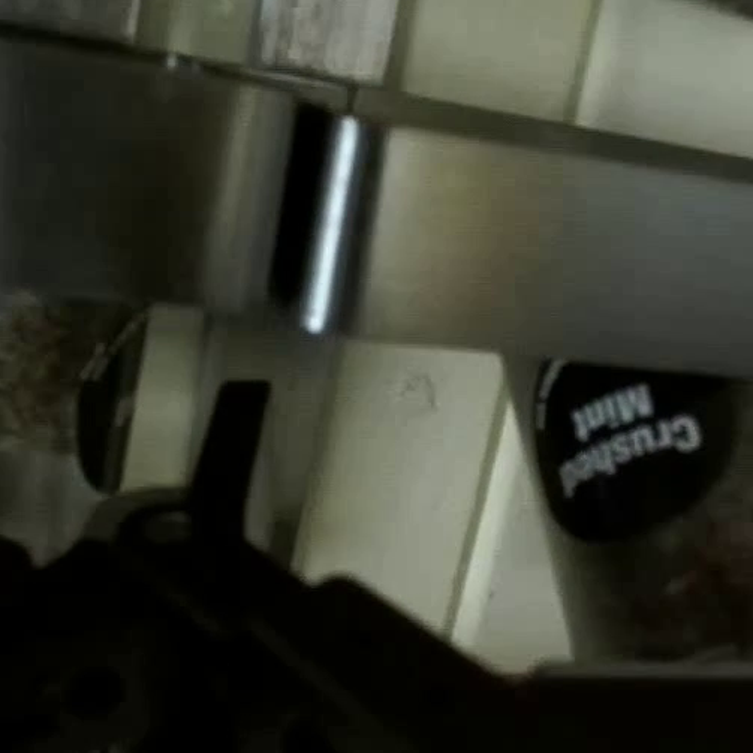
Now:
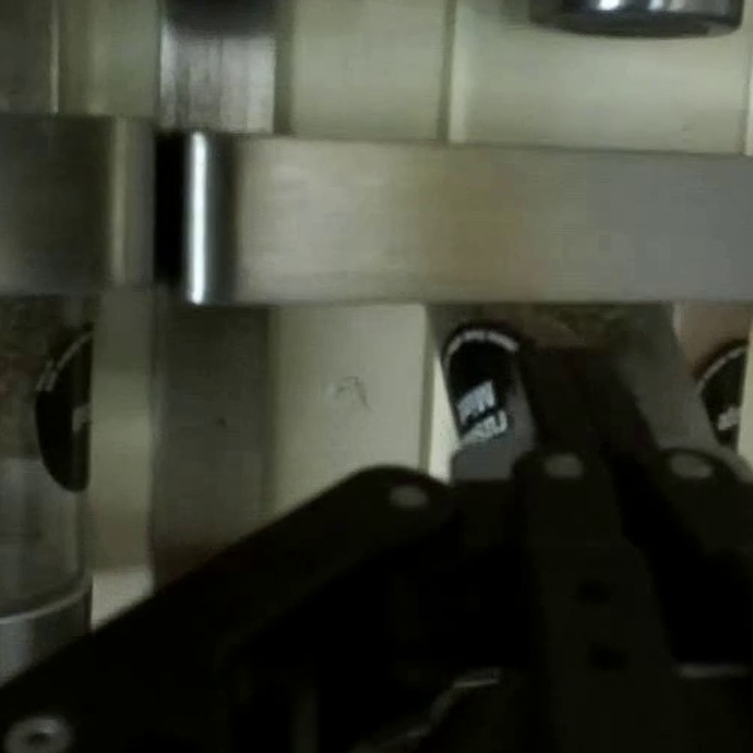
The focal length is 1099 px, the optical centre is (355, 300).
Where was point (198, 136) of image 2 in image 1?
[346, 120]
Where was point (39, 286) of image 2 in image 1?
[115, 291]
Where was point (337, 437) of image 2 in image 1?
[398, 437]
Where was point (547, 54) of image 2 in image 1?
[705, 36]
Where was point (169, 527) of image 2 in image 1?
hidden
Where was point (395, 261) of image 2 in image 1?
[561, 307]
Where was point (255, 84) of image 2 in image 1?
[371, 25]
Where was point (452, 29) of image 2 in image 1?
out of view
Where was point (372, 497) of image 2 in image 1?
on the gripper
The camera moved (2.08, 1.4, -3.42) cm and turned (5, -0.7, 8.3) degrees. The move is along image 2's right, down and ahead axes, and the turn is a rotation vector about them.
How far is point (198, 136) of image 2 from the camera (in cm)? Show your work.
In image 1: (346, 120)
Lens distortion: small
Without the rotation = (346, 120) rotated by (-5, 0.7, -8.3) degrees = (341, 219)
Parallax in x = 341 − 198 = 143 px
Pixels from centre = 341 − 355 = -14 px
Depth = (focal length × move right − pixels from centre × move ahead) / parallax = (1099 × 2.08 − (-14) × (-3.42)) / 143 = (2285.92 − 47.88) / 143 = 2238.04 / 143 = 15.7 cm
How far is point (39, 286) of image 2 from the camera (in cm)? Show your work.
In image 1: (115, 291)
Lens distortion: small
Without the rotation = (115, 291) rotated by (-5, 0.7, -8.3) degrees = (136, 421)
Parallax in y = 421 − 286 = 135 px
Pixels from centre = 421 − 300 = 121 px
Depth = (focal length × move down − pixels from centre × move ahead) / parallax = (1099 × 1.4 − 121 × (-3.42)) / 135 = (1538.6 − (-413.82)) / 135 = 1952.42 / 135 = 14.5 cm
